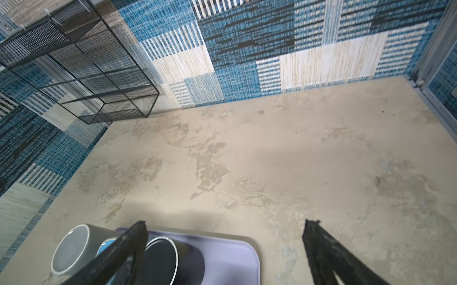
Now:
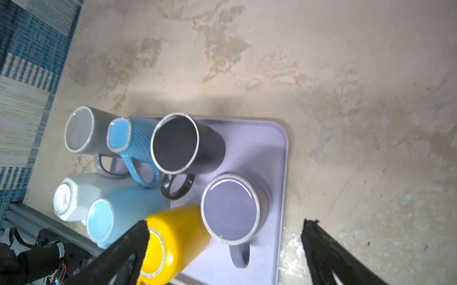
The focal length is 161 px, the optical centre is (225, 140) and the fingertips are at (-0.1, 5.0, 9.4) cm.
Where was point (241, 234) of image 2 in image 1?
out of view
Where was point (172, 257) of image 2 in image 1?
out of view
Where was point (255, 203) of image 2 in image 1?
out of view
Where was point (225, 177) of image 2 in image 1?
out of view
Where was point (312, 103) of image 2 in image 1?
[278, 224]
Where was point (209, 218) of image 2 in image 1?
out of view
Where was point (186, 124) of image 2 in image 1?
[168, 249]
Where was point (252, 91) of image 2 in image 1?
[230, 209]
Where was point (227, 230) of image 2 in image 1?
out of view
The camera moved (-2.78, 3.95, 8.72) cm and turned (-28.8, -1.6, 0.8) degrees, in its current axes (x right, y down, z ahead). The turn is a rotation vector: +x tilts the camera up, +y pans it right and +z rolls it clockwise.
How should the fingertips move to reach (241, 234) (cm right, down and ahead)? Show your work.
Match in image 1: out of view, so can't triangulate
Depth ≈ 18.2 cm
Right of the camera ≈ 1.7 cm
Down from the camera ≈ 10.0 cm
Offset = (right, down, depth) − fingertips = (1.7, 10.0, 18.2) − (-0.1, 5.0, 9.4) = (1.8, 5.0, 8.8) cm
Between the fingers? no
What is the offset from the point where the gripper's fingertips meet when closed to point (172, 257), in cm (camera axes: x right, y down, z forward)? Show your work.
Match in image 1: out of view, so can't triangulate
Depth ≈ 19.3 cm
Right of the camera ≈ -6.3 cm
Down from the camera ≈ 13.2 cm
Offset = (right, down, depth) − fingertips = (-6.3, 13.2, 19.3) − (-0.1, 5.0, 9.4) = (-6.2, 8.2, 9.9) cm
Between the fingers? no
